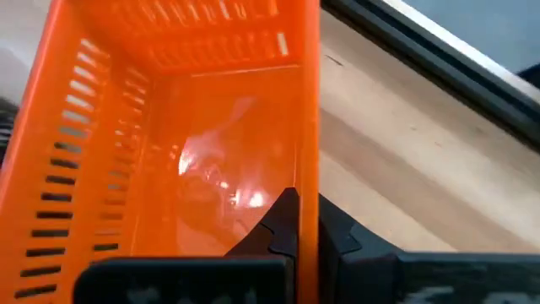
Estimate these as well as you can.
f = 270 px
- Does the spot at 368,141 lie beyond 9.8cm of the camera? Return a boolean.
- true
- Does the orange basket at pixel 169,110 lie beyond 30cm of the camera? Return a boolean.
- false
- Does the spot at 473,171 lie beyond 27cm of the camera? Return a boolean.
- false
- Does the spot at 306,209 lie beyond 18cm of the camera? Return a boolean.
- false
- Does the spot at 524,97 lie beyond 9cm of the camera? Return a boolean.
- true
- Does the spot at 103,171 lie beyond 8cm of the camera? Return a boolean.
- true
